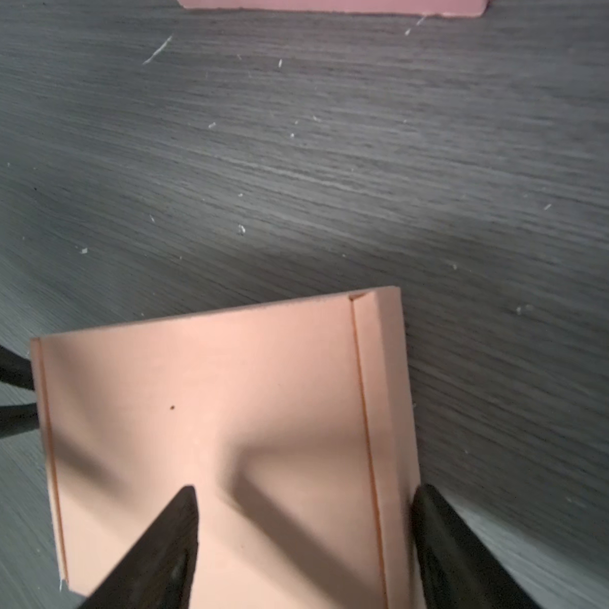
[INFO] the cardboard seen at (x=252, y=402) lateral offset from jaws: 1.4cm left
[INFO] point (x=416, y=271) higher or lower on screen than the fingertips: higher
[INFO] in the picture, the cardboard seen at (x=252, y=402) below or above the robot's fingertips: above
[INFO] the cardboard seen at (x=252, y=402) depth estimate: 9.9cm
